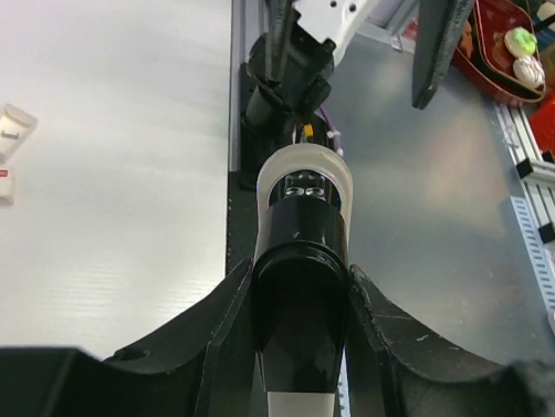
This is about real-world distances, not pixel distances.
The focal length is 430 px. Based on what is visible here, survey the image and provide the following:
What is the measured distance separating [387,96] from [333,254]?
636 millimetres

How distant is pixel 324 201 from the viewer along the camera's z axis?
129 millimetres

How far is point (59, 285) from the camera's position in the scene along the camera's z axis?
1.253ft

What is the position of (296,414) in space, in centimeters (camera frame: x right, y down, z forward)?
(0.7, 7.4, 15.4)

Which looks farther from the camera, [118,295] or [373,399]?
[118,295]

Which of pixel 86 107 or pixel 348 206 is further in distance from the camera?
pixel 86 107

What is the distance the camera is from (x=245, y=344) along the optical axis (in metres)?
0.115

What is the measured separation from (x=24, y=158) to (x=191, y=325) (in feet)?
1.344

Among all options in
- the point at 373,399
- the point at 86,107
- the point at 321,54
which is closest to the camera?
the point at 373,399

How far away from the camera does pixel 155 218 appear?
44.6cm

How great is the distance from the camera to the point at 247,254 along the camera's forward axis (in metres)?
0.464

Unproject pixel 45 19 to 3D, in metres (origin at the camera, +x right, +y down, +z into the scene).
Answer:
(-0.269, -0.220, 0.515)

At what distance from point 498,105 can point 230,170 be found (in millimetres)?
593

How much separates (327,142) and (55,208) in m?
0.340

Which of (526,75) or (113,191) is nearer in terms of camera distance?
(113,191)

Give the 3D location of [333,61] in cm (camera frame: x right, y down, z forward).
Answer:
(5.7, -14.9, 44.0)

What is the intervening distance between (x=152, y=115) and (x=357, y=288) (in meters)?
0.444

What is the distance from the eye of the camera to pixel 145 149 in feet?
1.578

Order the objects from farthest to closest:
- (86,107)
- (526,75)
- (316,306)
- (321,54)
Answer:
(526,75)
(86,107)
(321,54)
(316,306)

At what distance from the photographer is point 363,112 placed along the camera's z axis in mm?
654

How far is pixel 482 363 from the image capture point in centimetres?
6.4

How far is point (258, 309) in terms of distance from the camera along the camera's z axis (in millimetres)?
122

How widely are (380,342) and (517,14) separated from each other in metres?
1.137
